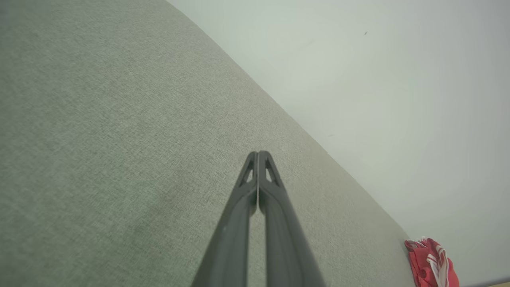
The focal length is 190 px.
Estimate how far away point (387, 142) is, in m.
0.621
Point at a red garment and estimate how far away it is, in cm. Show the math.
Position in the image: (434, 274)
Endpoints: (411, 269), (449, 259)
Apparent span = √((449 - 411)² + (269 - 259)²) = 39 px
Actual span ≈ 7.7 cm
Depth = focal length × actual span / apparent span = 190 × 7.7 / 39 = 37.5 cm
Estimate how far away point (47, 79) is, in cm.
14.2
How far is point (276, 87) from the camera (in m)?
0.589
